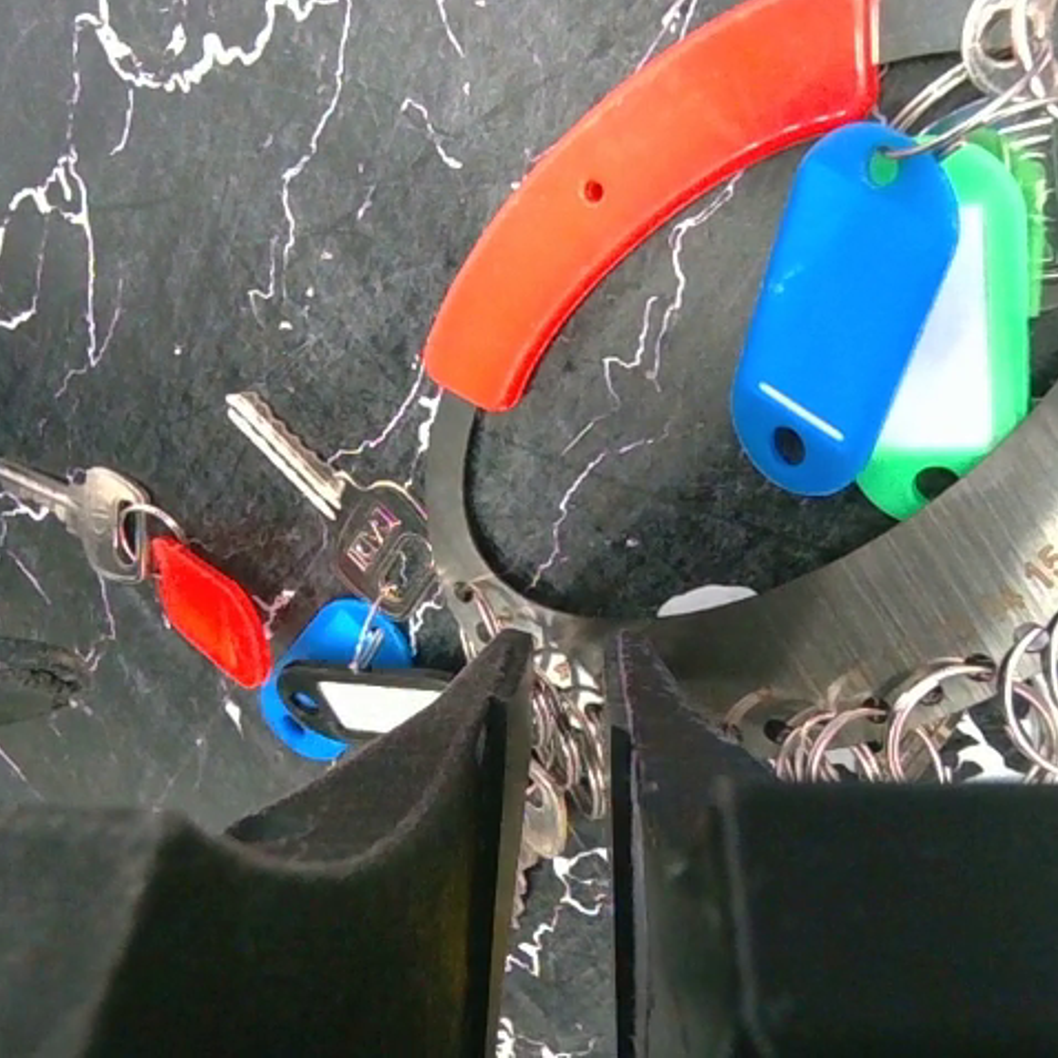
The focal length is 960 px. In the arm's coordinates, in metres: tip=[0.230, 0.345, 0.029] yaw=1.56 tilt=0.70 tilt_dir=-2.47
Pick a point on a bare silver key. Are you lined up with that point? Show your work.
Bare silver key: pixel (85, 503)
Spot straight below the gripper: (600, 619)
Gap right in the picture ~ -0.126 m
Gap up in the picture ~ 0.003 m
Picture right, in the arm's axes = (cos(yaw), sin(yaw)) = (cos(1.56), sin(1.56)) = (0.011, 1.000)
Picture up, in the arm's axes = (-sin(yaw), cos(yaw)) = (-1.000, 0.011)
Move = gap right * picture right + gap up * picture up = -0.126 * (0.011, 1.000) + 0.003 * (-1.000, 0.011) = (-0.004, -0.126) m
Goal = tip + move = (0.230, 0.345) + (-0.004, -0.126) = (0.226, 0.219) m
Length of the move = sqrt((-0.004)**2 + (-0.126)**2) = 0.126 m
Lined up (within 0.02 m)? 0.126 >= 0.02, so no
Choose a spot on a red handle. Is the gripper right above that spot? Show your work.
Red handle: pixel (764, 83)
Spot straight below the gripper: (600, 619)
Gap right in the picture ~ 0.028 m
Gap up in the picture ~ 0.079 m
Picture right, in the arm's axes = (cos(yaw), sin(yaw)) = (cos(1.56), sin(1.56)) = (0.011, 1.000)
Picture up, in the arm's axes = (-sin(yaw), cos(yaw)) = (-1.000, 0.011)
Move = gap right * picture right + gap up * picture up = 0.028 * (0.011, 1.000) + 0.079 * (-1.000, 0.011) = (-0.079, 0.029) m
Goal = tip + move = (0.230, 0.345) + (-0.079, 0.029) = (0.151, 0.374) m
Length of the move = sqrt((-0.079)**2 + 0.029**2) = 0.084 m
Lined up (within 0.02 m)? 0.084 >= 0.02, so no
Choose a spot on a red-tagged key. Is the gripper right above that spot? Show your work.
Red-tagged key: pixel (209, 609)
Spot straight below the gripper: (600, 619)
Gap right in the picture ~ -0.084 m
Gap up in the picture ~ -0.012 m
Picture right, in the arm's axes = (cos(yaw), sin(yaw)) = (cos(1.56), sin(1.56)) = (0.011, 1.000)
Picture up, in the arm's axes = (-sin(yaw), cos(yaw)) = (-1.000, 0.011)
Move = gap right * picture right + gap up * picture up = -0.084 * (0.011, 1.000) + (-0.012) * (-1.000, 0.011) = (0.011, -0.084) m
Goal = tip + move = (0.230, 0.345) + (0.011, -0.084) = (0.241, 0.261) m
Length of the move = sqrt(0.011**2 + (-0.084)**2) = 0.085 m
Lined up (within 0.02 m)? 0.085 >= 0.02, so no
